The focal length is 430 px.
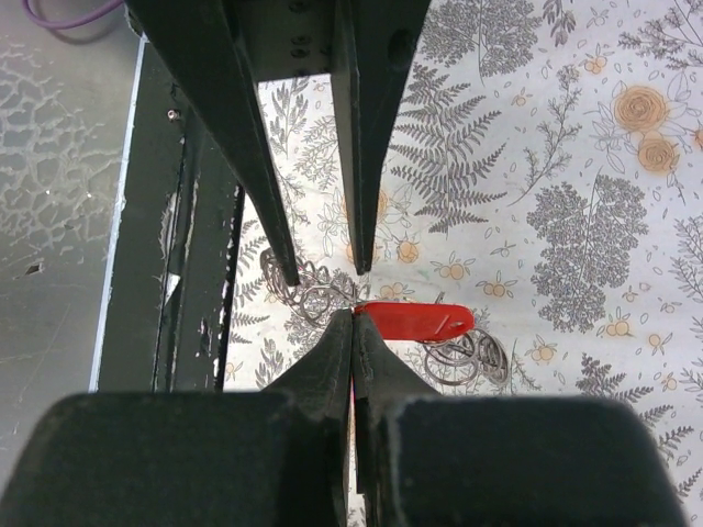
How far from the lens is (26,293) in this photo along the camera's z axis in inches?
16.91

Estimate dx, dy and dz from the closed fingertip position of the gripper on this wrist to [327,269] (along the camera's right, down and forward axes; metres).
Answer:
(-0.023, -0.018, 0.229)

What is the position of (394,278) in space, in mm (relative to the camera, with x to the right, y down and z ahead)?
(34, 8, 366)

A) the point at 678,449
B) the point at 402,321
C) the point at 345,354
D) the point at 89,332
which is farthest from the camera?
the point at 89,332

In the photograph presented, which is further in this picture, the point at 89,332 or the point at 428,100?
the point at 89,332

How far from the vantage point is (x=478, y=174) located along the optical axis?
0.364 m

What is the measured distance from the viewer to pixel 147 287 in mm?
404

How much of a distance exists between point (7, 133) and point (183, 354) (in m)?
0.321

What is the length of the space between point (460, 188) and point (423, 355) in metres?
0.144

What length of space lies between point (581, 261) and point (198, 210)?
340 millimetres

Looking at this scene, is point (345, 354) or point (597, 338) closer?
point (345, 354)

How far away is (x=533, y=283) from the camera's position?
345mm

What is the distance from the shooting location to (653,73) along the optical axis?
0.348m

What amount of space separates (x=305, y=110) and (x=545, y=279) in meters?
0.259

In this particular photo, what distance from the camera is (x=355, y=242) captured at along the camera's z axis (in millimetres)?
152

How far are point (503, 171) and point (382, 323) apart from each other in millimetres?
255

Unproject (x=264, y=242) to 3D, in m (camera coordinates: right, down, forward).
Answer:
(-0.083, -0.024, 0.392)

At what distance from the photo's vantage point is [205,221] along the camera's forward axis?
405 millimetres

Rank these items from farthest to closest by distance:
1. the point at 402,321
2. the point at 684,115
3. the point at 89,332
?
the point at 89,332
the point at 684,115
the point at 402,321

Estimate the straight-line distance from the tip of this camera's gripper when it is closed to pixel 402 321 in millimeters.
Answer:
21

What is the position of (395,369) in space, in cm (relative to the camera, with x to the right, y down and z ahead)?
(0.9, 2.2, 9.2)

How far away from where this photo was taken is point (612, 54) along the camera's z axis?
35.6cm

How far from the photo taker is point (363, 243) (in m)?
0.150

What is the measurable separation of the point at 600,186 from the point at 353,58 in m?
0.308

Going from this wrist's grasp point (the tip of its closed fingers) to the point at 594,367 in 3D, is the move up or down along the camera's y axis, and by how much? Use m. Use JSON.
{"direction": "down", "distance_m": 0.058}

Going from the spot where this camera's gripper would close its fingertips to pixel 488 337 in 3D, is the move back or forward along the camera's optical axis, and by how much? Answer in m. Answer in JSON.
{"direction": "forward", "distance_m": 0.198}

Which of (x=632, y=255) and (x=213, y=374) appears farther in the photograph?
(x=213, y=374)
